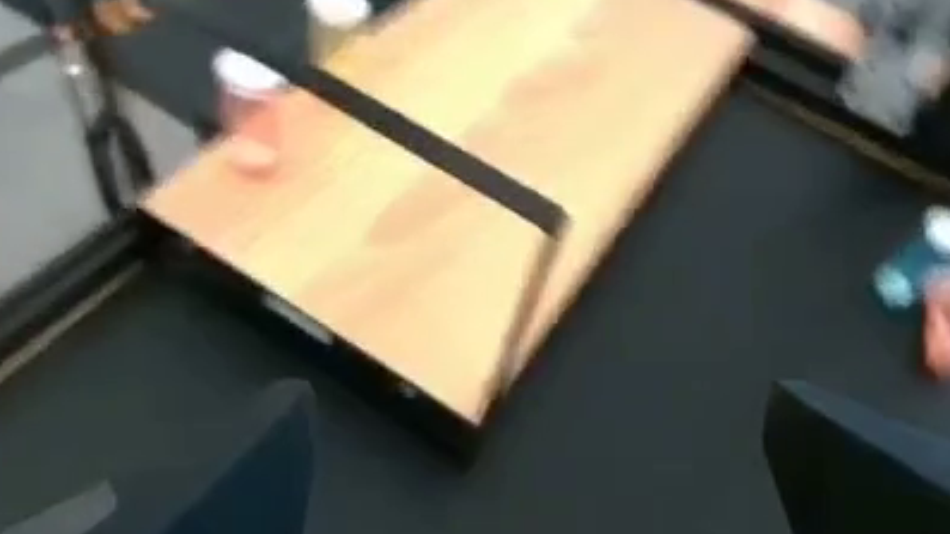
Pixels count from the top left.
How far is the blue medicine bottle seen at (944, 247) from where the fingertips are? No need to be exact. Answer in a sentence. The gap from the gripper tips to the blue medicine bottle seen at (944, 247) is around 43 cm.
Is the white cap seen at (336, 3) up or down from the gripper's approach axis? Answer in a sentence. For pointing at the white cap seen at (336, 3), the required vertical shift in gripper coordinates is up.
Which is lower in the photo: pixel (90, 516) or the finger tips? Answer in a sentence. Pixel (90, 516) is lower in the photo.
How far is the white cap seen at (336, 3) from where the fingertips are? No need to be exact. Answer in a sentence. The gap from the gripper tips to the white cap seen at (336, 3) is around 34 cm.
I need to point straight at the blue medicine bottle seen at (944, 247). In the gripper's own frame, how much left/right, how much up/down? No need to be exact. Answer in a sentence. The in-plane displacement from the gripper axis to the blue medicine bottle seen at (944, 247) amounts to 27 cm right and 8 cm down.
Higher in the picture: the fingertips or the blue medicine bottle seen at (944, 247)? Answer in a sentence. The blue medicine bottle seen at (944, 247) is higher in the picture.
